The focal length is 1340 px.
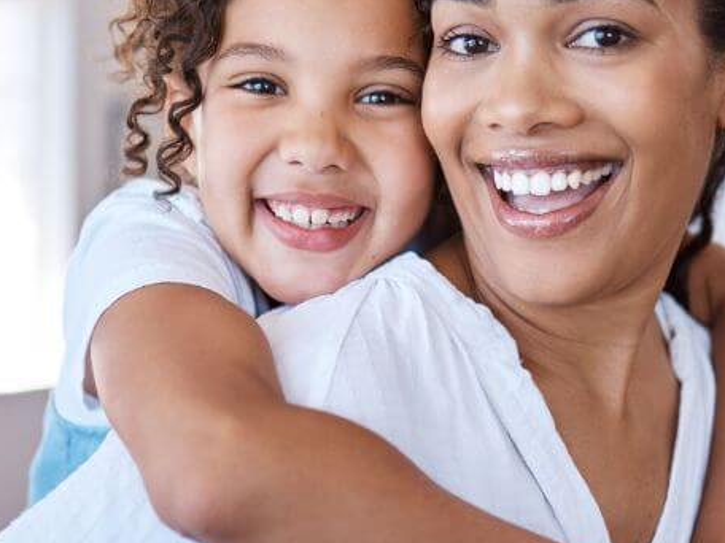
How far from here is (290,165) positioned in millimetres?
1174

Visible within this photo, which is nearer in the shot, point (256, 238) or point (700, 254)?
point (256, 238)

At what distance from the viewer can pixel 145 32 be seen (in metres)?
1.33

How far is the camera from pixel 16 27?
6.05 meters

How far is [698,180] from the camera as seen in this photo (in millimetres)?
1052

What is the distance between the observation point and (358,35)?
1126 millimetres

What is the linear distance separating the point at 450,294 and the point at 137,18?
1.86 ft

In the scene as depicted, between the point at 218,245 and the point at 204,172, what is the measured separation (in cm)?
7

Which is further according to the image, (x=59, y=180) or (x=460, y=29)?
(x=59, y=180)

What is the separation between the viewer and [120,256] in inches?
44.2

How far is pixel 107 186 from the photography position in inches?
246

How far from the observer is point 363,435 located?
0.83m

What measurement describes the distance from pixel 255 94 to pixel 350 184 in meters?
0.12

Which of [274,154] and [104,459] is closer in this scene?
[104,459]

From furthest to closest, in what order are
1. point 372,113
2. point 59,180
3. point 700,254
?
point 59,180 > point 700,254 > point 372,113

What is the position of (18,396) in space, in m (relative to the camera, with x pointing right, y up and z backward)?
(-1.47, -0.53, -5.82)

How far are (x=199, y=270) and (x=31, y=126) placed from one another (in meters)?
5.28

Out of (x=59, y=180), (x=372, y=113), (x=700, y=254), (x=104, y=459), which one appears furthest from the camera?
(x=59, y=180)

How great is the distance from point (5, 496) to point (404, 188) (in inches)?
197

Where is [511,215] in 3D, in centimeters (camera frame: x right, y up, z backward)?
(11, 4, -98)

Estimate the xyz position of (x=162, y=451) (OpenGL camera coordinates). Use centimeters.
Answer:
(-12, -11, -82)

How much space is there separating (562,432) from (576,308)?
105 millimetres

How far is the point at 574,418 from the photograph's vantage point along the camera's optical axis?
3.38 feet
